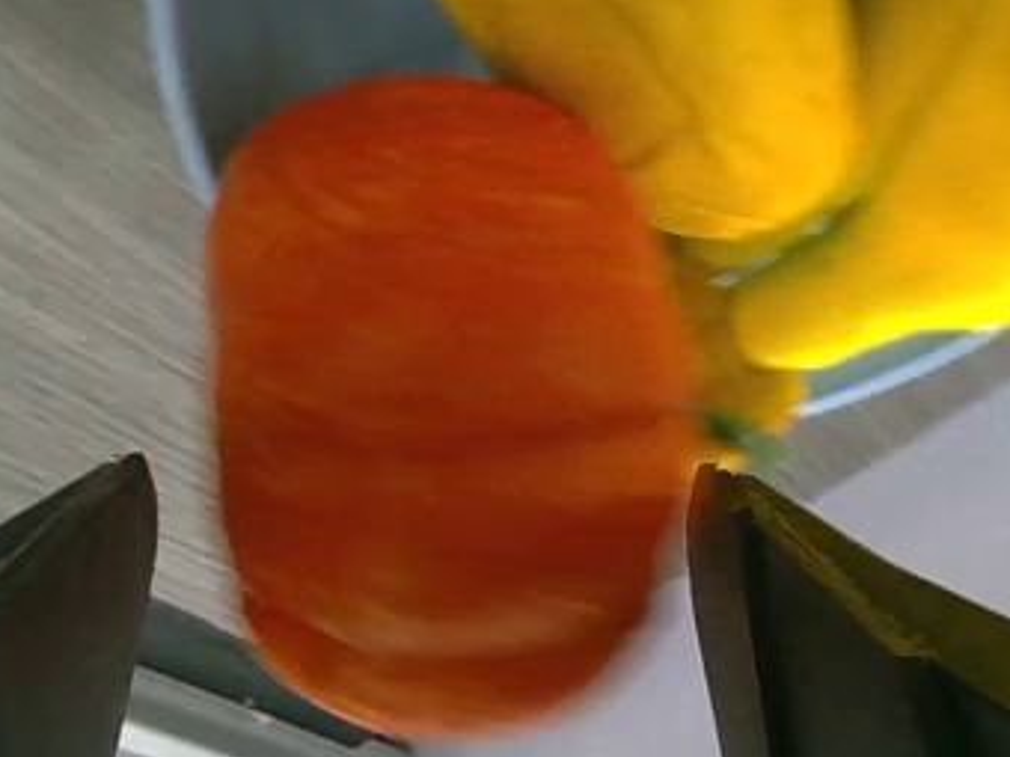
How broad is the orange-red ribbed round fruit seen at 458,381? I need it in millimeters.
Approx. 56mm.

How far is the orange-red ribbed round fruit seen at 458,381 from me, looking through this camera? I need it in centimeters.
Approx. 12.8cm.

